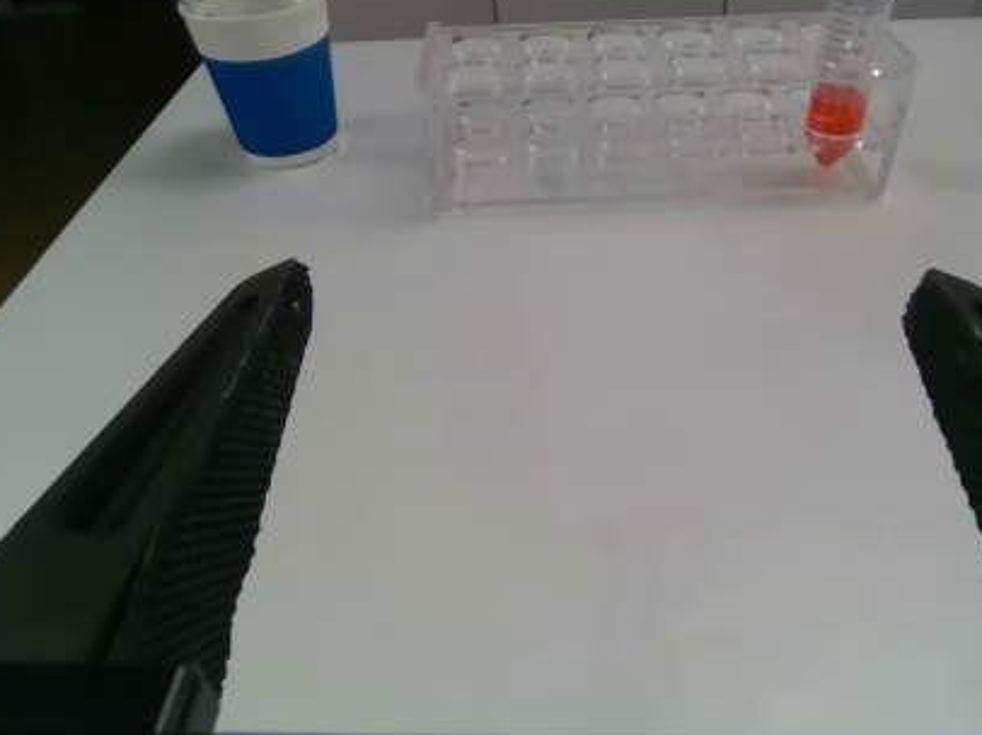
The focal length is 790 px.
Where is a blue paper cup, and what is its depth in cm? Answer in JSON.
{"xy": [235, 20], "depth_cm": 39.4}
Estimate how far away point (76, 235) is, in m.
0.415
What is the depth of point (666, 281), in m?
0.366
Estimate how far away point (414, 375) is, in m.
0.324
